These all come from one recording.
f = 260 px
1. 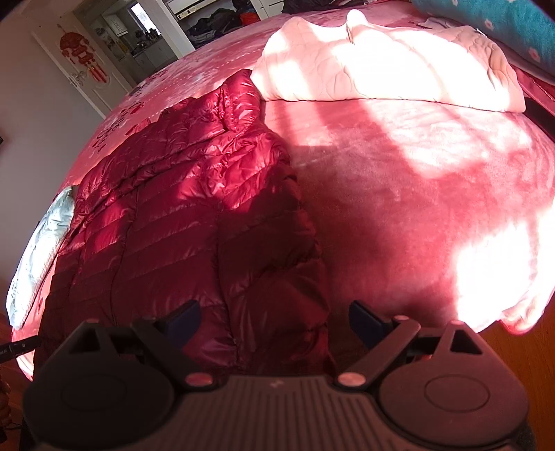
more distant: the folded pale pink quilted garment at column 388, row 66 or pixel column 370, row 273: the folded pale pink quilted garment at column 388, row 66
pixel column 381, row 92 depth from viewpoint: 31.0 cm
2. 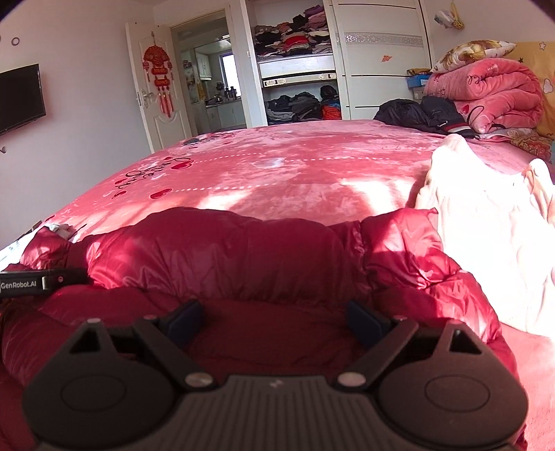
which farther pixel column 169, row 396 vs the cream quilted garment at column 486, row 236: the cream quilted garment at column 486, row 236
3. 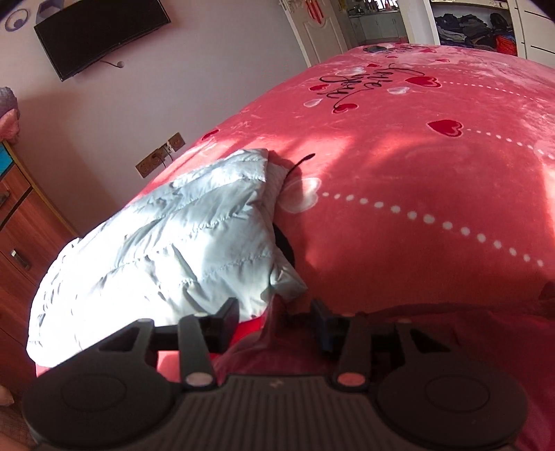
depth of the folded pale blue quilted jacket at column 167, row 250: 23.2 cm
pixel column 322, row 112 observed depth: 44.0 cm
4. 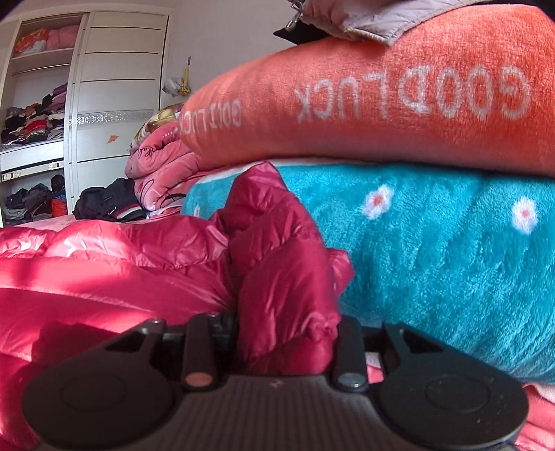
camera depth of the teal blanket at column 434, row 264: 15.1 cm
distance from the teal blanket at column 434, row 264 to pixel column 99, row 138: 254.1 cm
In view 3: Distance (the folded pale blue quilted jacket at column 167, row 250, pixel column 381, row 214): 20.3 cm
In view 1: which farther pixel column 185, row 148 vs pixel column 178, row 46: pixel column 178, row 46
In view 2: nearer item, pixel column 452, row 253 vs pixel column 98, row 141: pixel column 452, row 253
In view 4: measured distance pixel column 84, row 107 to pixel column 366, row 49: 251.0 cm
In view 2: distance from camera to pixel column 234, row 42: 222.7 cm
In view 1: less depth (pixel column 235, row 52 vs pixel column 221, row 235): pixel column 221, row 235
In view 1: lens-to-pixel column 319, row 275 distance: 19.1 cm
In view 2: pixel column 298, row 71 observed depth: 205.3 cm
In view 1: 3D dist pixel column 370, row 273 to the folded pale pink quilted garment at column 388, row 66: 31.3 cm
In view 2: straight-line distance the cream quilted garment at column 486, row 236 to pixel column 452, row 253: 4.4 cm
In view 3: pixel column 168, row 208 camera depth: 28.0 cm
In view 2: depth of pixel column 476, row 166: 24.6 cm
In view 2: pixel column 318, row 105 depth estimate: 230.1 cm
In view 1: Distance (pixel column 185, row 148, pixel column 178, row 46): 277.6 cm
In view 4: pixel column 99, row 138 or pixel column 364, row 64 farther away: pixel column 99, row 138
